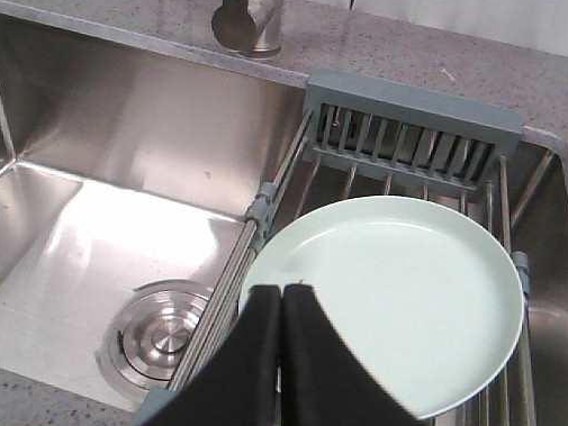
Please tell me the depth of the point at column 6, row 342 as seen from the camera. Answer in mm.
522
Please tell me the depth of the point at column 119, row 361 as seen from the camera. Answer in mm.
521
Please tell me the depth of the point at column 104, row 372 as seen from the camera. Answer in mm.
511
